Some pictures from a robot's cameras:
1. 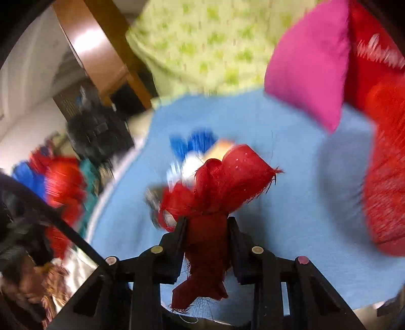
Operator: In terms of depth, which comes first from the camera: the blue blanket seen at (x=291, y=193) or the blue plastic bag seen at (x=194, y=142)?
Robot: the blue blanket
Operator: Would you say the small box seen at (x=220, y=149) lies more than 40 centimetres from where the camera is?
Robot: no
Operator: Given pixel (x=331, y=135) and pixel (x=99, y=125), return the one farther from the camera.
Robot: pixel (x=99, y=125)
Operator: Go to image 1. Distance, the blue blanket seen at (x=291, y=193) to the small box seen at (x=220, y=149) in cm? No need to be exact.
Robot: 14 centimetres
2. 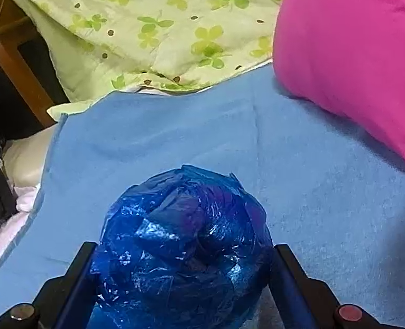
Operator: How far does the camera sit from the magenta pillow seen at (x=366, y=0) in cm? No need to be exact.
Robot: 25 centimetres
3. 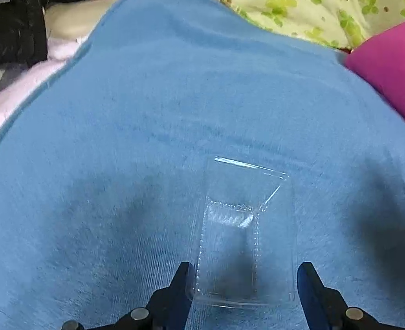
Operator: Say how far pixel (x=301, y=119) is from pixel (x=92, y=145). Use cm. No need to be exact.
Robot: 24 centimetres
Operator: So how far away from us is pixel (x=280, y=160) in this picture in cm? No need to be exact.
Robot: 23 centimetres
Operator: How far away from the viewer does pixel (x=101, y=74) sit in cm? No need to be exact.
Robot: 34 centimetres
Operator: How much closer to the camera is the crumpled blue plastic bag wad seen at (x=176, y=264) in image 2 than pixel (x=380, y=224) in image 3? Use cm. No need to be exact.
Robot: 7 centimetres
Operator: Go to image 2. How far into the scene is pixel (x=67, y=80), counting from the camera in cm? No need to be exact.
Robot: 109 centimetres
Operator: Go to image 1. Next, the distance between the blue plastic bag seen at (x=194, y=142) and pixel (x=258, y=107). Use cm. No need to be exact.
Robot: 26 centimetres
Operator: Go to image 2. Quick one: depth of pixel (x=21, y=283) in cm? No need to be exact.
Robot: 45 centimetres
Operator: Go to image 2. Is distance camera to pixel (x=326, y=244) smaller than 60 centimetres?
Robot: yes
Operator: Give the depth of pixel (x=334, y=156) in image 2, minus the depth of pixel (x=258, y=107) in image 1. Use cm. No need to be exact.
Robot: -10 centimetres
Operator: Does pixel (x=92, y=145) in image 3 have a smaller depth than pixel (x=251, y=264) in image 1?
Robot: no
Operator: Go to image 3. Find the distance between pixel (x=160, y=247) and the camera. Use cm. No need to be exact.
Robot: 16 centimetres
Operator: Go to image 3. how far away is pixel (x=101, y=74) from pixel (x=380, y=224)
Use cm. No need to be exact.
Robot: 42 centimetres
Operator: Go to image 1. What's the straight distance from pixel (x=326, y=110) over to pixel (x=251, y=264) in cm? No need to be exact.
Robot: 34 centimetres
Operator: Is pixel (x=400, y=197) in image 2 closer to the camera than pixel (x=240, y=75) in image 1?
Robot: yes
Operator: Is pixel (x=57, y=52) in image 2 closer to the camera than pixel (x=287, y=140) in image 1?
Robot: no
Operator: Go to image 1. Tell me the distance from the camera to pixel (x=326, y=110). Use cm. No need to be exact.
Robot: 23 centimetres
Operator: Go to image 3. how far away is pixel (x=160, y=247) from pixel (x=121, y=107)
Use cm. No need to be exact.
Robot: 18 centimetres
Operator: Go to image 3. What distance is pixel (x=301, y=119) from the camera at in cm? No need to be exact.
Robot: 27 centimetres
